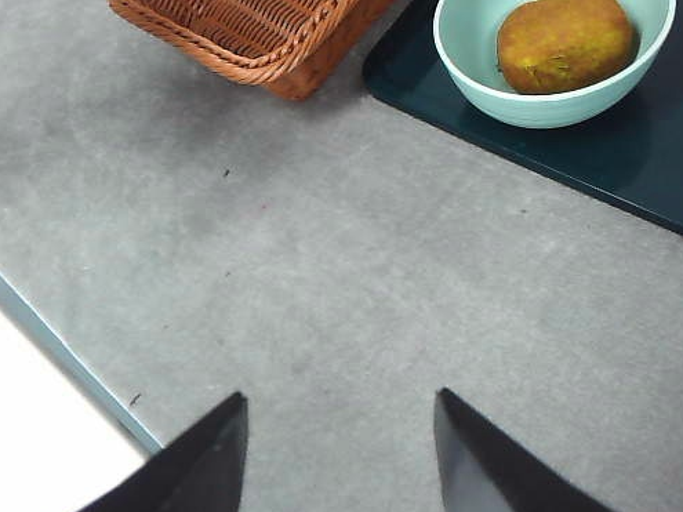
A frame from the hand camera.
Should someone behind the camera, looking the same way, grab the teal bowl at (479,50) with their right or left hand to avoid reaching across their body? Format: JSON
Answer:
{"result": "right"}
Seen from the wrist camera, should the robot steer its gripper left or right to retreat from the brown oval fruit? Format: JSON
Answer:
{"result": "left"}
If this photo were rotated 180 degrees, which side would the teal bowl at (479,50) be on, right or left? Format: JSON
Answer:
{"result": "left"}
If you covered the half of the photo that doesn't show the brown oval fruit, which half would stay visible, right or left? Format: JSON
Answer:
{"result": "right"}
